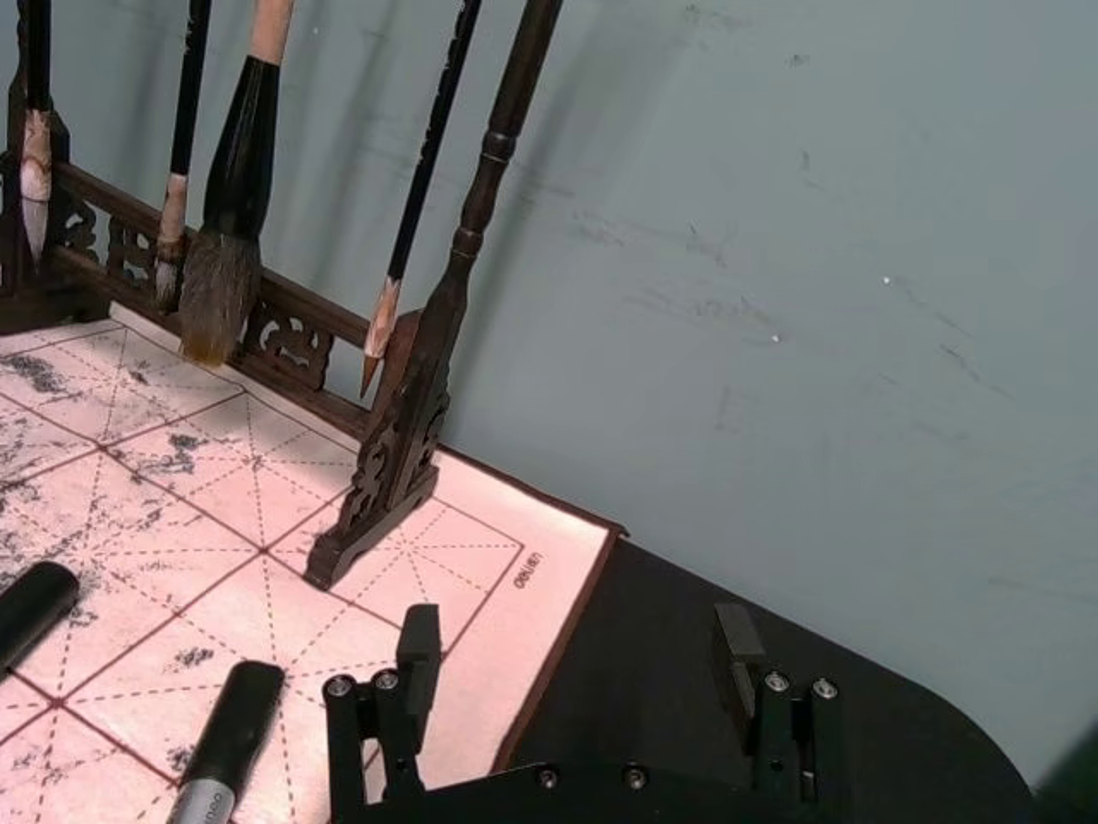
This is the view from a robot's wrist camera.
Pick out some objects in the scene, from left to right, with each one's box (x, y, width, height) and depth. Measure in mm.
1. white calligraphy practice mat: [0, 307, 612, 517], 326 mm
2. wooden brush stand: [0, 0, 561, 589], 394 mm
3. calligraphy brush: [21, 0, 30, 266], 332 mm
4. calligraphy brush: [154, 0, 57, 312], 325 mm
5. black marker pen: [168, 661, 117, 163], 213 mm
6. calligraphy brush: [178, 0, 115, 366], 301 mm

